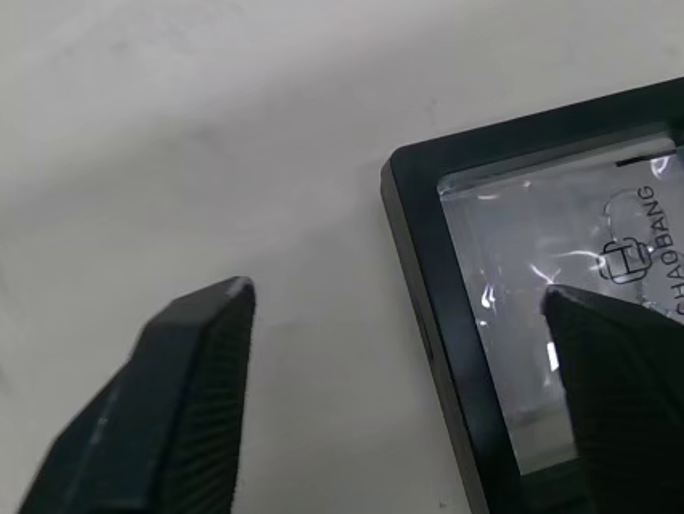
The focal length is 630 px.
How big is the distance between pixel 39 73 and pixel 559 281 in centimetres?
10.3

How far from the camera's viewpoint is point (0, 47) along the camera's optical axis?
0.116 meters

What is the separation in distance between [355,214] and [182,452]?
6.0cm

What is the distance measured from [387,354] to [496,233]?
0.096ft

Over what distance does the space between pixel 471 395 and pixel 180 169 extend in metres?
0.065

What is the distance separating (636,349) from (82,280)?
90 mm

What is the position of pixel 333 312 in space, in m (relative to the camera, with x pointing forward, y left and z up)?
(0.112, 0.002, -0.010)

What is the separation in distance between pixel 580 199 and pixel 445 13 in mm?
44

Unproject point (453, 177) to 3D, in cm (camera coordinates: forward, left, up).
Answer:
(10.7, -1.9, 1.3)

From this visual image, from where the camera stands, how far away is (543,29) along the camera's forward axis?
12.0 centimetres

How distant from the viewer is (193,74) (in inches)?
4.63

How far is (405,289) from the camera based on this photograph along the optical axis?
0.112m

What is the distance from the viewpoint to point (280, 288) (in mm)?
112

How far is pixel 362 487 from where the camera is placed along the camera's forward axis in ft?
0.349

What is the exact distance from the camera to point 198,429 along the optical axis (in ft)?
0.235

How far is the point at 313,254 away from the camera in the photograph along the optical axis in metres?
0.113

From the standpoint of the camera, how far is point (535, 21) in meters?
0.121

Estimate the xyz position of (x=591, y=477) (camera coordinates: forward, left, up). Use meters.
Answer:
(0.090, -0.036, -0.032)
